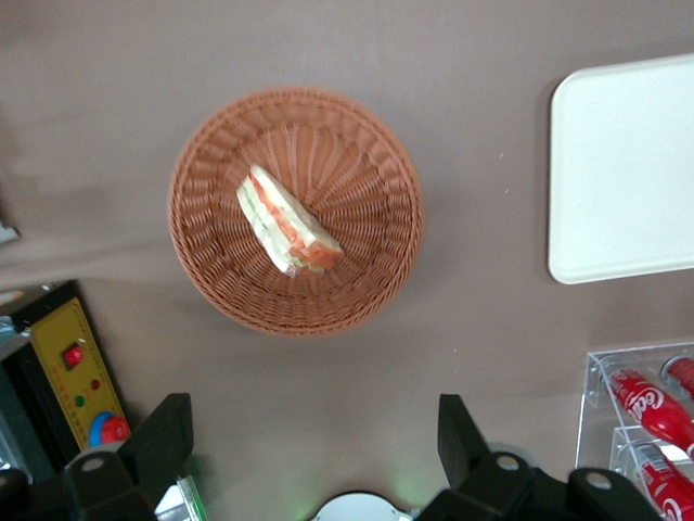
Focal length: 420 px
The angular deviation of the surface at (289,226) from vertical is 37 degrees.
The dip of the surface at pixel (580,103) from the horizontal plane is 0 degrees.
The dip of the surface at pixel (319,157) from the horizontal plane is 2 degrees.
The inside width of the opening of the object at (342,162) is 274 mm.
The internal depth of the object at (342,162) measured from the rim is 43 mm.
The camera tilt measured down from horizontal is 72 degrees.
